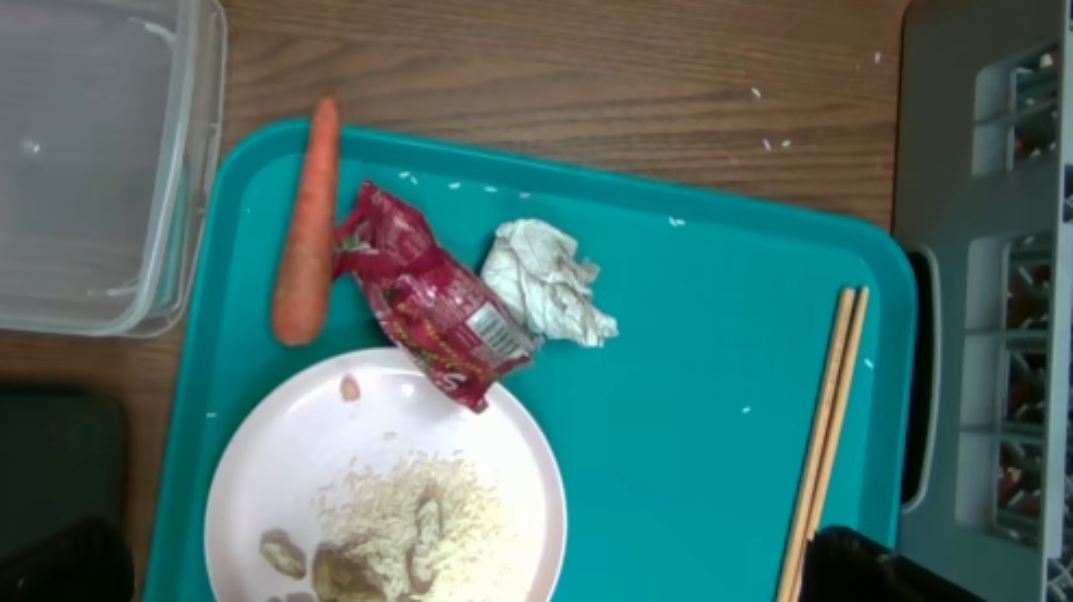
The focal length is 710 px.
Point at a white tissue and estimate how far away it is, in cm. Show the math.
Pixel: (537, 279)
Opposite edges: (500, 229), (603, 341)
Apparent size = sqrt((603 - 500)^2 + (341 - 229)^2) = 152 px
Real size ≈ 7.8 cm
Distance = focal length * real size / apparent size = 710 * 7.8 / 152 = 36.4 cm
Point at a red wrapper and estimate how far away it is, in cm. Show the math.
Pixel: (446, 320)
Opposite edges: (350, 216), (499, 378)
Apparent size = sqrt((499 - 350)^2 + (378 - 216)^2) = 220 px
Real size ≈ 11.5 cm
Distance = focal length * real size / apparent size = 710 * 11.5 / 220 = 37.1 cm
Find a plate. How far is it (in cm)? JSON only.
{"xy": [316, 433], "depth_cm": 37.5}
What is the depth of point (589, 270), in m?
0.38
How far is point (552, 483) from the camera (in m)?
0.38
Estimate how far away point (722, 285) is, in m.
0.42
